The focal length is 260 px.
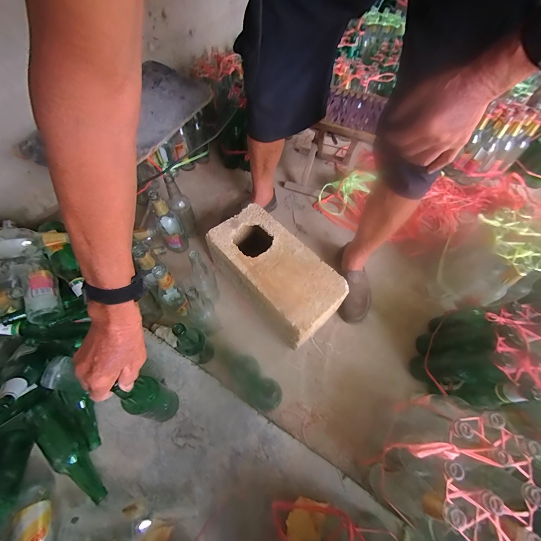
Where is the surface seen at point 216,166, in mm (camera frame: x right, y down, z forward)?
(-233, -444, 1115)

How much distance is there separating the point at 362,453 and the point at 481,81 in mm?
788

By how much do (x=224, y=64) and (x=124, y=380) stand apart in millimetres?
1166

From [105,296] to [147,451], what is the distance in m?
0.511

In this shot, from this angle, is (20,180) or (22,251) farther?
(20,180)

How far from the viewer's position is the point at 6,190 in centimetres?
78.5

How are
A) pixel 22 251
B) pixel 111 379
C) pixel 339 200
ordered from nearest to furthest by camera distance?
pixel 111 379 → pixel 22 251 → pixel 339 200

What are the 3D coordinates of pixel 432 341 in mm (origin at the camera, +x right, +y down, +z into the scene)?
(439, 193, 707)

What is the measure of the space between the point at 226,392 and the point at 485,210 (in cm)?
114.6

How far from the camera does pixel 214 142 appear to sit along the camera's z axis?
1087 millimetres

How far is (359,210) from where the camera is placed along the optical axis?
1.008m

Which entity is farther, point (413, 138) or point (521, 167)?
point (521, 167)

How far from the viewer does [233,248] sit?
71.5cm

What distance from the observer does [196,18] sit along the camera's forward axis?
0.986 metres

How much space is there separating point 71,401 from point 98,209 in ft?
1.925

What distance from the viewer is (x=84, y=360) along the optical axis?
34.4 cm

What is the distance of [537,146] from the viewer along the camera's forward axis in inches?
43.15

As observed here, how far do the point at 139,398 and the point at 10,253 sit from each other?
0.534 metres

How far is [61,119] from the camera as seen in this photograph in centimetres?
21.6

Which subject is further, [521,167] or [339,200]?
[521,167]

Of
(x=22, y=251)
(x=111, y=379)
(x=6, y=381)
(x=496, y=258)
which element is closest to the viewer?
(x=111, y=379)

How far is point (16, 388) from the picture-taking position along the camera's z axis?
0.545 metres

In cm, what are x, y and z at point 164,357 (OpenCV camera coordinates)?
(-28.9, 23.9, 71.1)
